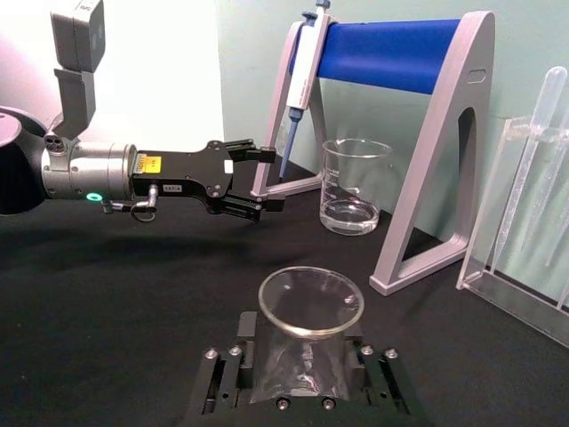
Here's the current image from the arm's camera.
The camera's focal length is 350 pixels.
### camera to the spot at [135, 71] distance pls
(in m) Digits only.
0.897

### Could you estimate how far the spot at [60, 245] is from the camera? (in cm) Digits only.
45.5

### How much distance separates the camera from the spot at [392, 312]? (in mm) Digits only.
354

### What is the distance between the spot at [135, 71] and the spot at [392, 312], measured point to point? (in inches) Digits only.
34.2

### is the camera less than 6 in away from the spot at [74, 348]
no

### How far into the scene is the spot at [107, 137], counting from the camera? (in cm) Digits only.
93.4

